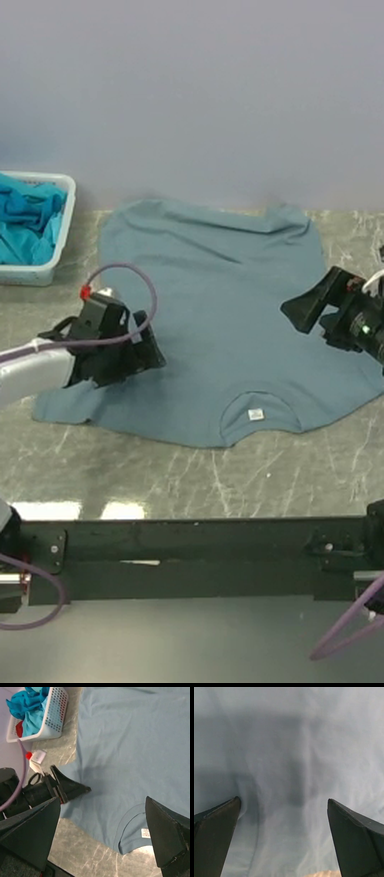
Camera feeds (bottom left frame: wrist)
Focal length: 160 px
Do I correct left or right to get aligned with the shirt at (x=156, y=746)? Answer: right
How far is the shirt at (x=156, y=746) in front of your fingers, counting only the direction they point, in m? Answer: 0.231 metres
